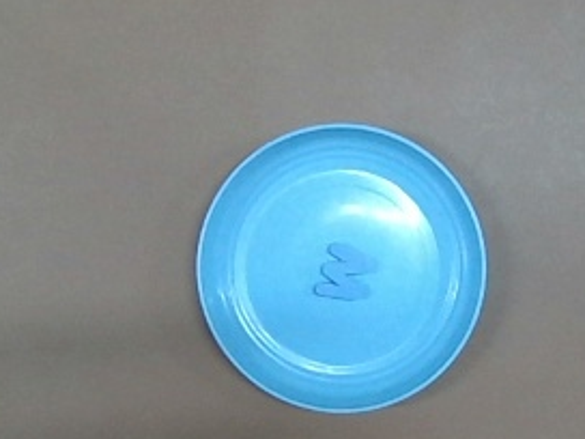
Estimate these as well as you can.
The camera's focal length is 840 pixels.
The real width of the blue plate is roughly 7.7 inches.
